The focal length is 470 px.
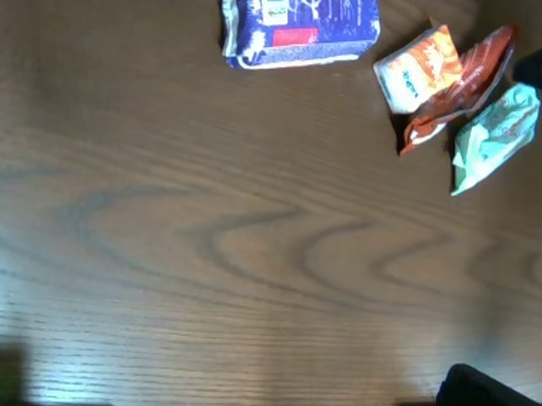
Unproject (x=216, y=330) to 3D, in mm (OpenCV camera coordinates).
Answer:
(-49, 114, 407)

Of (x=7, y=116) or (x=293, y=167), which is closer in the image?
(x=7, y=116)

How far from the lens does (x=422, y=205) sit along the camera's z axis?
523 mm

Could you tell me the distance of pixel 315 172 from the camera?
0.45 m

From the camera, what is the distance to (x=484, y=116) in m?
0.53

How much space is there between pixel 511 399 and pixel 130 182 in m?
0.32

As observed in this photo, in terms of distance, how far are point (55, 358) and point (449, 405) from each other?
1.067 feet

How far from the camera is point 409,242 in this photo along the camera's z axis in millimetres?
518

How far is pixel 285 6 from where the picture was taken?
0.35m

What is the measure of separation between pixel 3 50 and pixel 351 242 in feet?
1.14

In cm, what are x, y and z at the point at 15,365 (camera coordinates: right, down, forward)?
(-19.2, 12.2, 32.1)

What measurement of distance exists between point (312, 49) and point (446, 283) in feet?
1.06

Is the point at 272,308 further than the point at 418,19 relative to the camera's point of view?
No

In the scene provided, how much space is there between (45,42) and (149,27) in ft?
0.26

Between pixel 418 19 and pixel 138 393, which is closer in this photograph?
pixel 138 393

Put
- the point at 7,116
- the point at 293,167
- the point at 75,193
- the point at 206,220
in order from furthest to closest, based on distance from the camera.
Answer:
1. the point at 293,167
2. the point at 206,220
3. the point at 75,193
4. the point at 7,116

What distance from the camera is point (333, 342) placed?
0.48 meters

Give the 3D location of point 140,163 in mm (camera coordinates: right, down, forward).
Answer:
(-103, -31, 360)

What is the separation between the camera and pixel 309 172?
444 millimetres

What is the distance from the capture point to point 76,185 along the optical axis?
1.101ft

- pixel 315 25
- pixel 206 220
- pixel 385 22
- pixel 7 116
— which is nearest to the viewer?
pixel 7 116

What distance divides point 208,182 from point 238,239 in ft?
0.19

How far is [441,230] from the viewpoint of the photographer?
54.1 cm
